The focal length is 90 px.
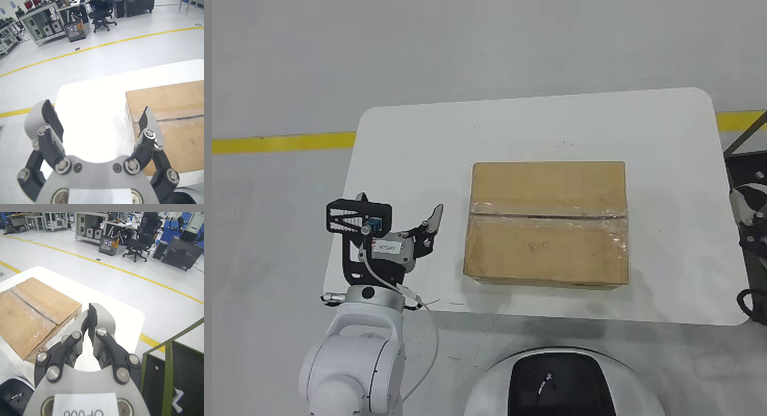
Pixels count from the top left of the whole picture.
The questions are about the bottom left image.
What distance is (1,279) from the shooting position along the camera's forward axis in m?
1.389

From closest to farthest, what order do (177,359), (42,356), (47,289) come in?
1. (42,356)
2. (47,289)
3. (177,359)

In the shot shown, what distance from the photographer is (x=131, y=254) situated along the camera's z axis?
2.717m

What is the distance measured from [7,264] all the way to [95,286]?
208.3cm

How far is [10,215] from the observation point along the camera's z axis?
2793 millimetres

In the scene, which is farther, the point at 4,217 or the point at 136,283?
the point at 4,217

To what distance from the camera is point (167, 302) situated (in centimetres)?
175.6

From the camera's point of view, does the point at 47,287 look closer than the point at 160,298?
Yes

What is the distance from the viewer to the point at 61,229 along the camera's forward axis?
4012 mm

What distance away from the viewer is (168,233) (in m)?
3.018

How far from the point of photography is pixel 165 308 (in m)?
1.648

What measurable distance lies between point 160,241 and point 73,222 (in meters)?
4.474

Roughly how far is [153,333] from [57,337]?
4.282 feet

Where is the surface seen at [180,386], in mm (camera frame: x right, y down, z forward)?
(462, 427, 557)

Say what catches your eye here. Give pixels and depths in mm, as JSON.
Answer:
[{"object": "box", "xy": [27, 312], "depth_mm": 276}, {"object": "rack", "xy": [182, 359], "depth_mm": 662}]

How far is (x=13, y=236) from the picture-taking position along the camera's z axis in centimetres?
282.4

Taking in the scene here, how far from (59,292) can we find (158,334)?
1.353 meters

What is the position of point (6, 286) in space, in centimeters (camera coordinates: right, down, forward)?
(-68.1, -19.5, 54.5)
